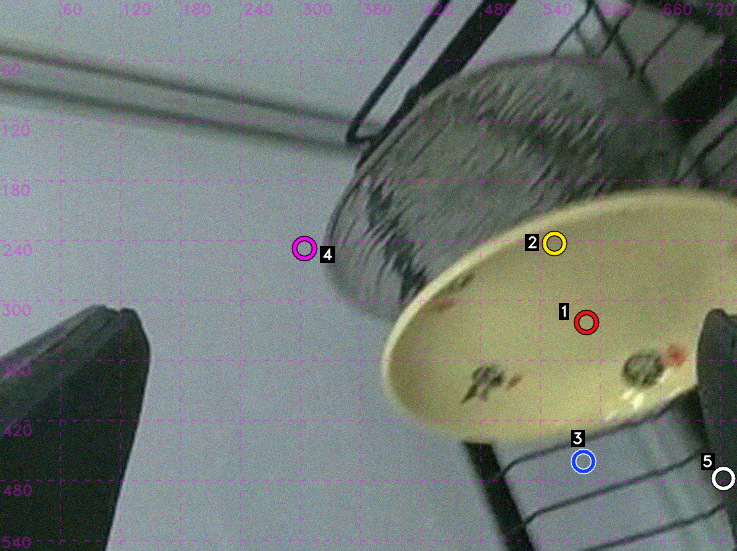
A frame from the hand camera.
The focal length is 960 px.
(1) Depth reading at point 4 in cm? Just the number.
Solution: 65.2
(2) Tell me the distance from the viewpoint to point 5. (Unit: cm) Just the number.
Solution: 13.5
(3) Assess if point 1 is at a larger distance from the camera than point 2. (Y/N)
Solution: Y.
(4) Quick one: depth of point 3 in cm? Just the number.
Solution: 66.0
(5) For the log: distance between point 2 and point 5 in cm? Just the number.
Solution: 18.7
